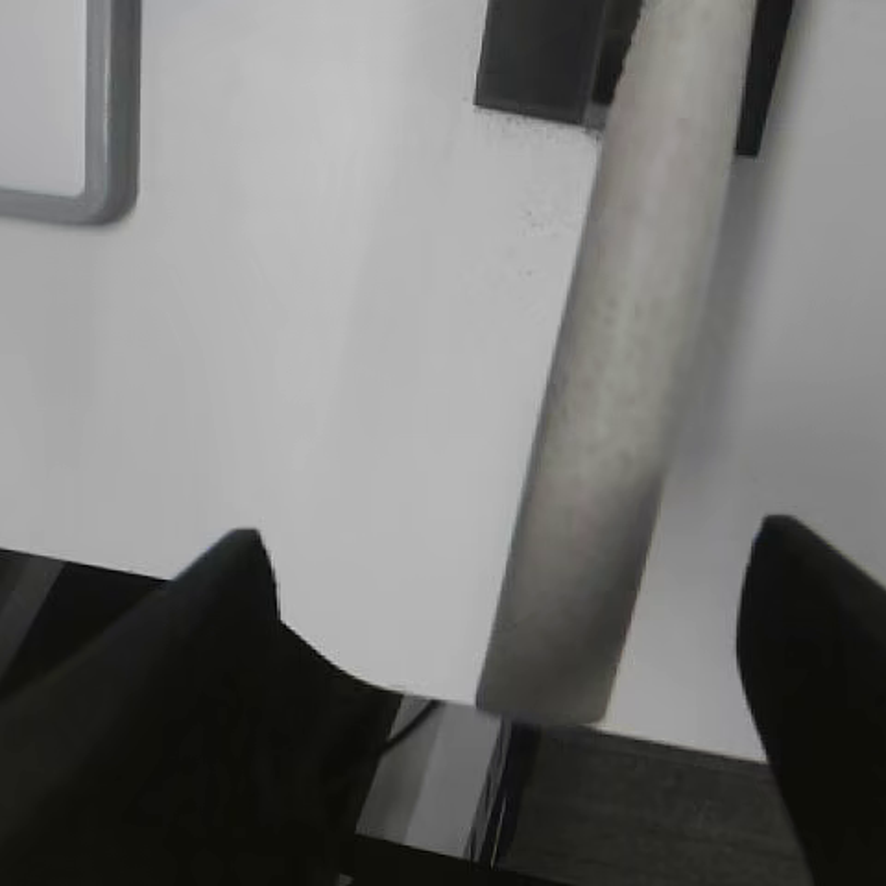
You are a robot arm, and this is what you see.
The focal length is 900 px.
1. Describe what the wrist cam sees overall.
The camera looks at a white tabletop with a long, pale grey strip-like object running from the top down to the table's edge. Dark gripper fingers show at the lower left and right, and a grey rounded frame corner is at the top left. Past the table edge there's a dark area with a thin black cable.
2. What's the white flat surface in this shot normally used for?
Looks like a tabletop, for working or putting things on
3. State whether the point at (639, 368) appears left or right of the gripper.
Right.
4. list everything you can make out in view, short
white tabletop, long pale grey strip, dark flat piece behind it, grey rounded frame corner, black gripper fingers, thin black cable
